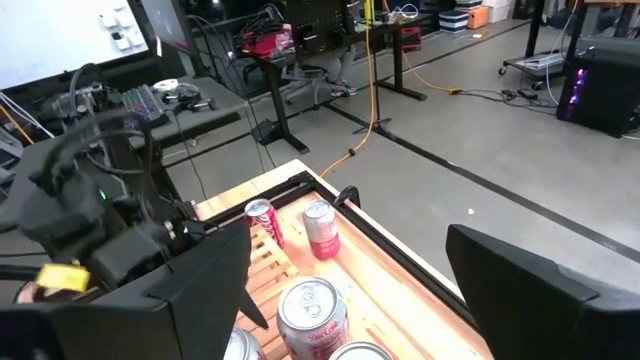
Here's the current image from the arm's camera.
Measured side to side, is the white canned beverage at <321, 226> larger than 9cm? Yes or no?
No.
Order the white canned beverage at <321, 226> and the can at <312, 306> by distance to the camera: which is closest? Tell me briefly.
The can is the nearer one.
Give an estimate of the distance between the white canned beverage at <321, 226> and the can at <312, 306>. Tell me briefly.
Close to 35.7cm.
